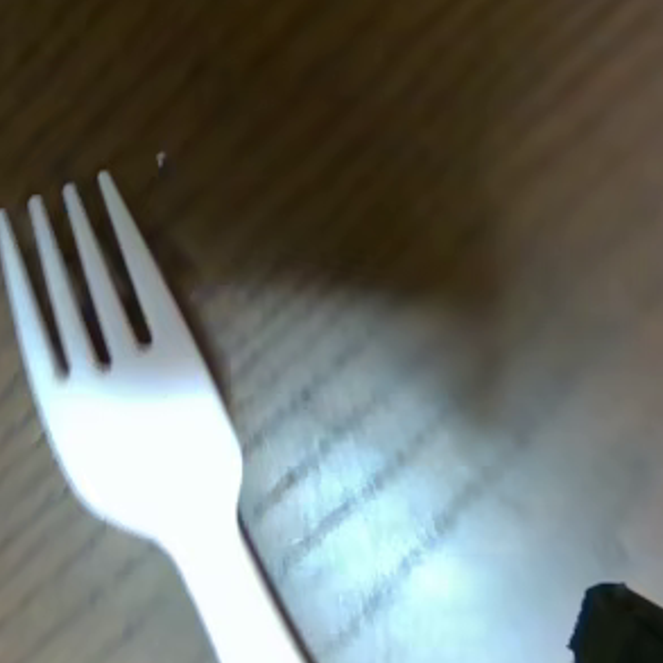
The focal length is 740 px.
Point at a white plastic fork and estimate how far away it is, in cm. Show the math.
Position in the image: (132, 410)
Edges: (109, 520), (241, 465)
Apparent size = sqrt((241 - 109)**2 + (520 - 465)**2) = 143 px
True size ~ 2.2 cm
Distance = focal length * true size / apparent size = 740 * 2.2 / 143 = 11.4 cm
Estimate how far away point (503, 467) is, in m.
0.114
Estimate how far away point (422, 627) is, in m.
0.126
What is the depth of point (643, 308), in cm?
10.5
